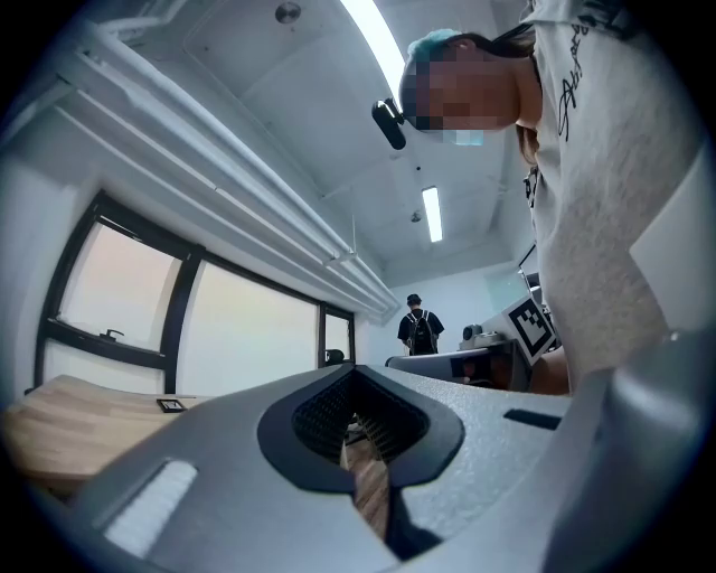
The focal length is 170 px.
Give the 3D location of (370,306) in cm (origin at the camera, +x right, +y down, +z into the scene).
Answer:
(32.0, 48.9, 326.4)

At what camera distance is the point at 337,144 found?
1.725 m

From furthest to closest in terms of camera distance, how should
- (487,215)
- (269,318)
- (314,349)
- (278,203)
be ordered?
1. (487,215)
2. (314,349)
3. (269,318)
4. (278,203)

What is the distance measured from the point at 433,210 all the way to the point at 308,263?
179.0 cm

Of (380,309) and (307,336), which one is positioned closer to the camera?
(307,336)

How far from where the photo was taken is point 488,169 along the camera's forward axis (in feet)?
6.299

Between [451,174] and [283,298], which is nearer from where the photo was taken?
[283,298]

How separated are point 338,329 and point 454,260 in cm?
289.9

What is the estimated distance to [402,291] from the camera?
12.329 ft

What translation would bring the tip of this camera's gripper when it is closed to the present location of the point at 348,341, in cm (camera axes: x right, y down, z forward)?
(-11.2, 99.6, 269.8)

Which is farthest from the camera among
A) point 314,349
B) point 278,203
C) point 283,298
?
point 314,349

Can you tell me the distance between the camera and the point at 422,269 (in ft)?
12.205

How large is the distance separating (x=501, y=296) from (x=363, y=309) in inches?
108.06

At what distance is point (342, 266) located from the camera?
6.320 feet

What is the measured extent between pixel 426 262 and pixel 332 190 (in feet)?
8.682

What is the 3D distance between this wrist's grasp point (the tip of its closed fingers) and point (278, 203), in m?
1.318

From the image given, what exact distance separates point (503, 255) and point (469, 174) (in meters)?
1.999

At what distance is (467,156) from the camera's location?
1.804 metres

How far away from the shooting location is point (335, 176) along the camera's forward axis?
2.114 m

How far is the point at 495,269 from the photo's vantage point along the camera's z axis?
114.90 inches

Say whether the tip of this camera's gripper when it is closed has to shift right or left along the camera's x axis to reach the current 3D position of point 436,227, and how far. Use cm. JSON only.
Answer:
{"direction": "right", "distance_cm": 126.7}

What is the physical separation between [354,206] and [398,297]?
86.06 inches

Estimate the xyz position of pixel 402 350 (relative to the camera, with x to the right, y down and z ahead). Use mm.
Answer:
(964, 1413, 3200)

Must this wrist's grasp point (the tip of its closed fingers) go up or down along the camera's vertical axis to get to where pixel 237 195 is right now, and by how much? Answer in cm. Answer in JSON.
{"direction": "up", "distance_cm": 61.7}

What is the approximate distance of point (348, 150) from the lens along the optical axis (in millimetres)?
1800

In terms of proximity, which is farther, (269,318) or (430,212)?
(430,212)

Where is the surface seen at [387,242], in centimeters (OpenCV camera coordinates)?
(70.7, -83.1, 350.9)
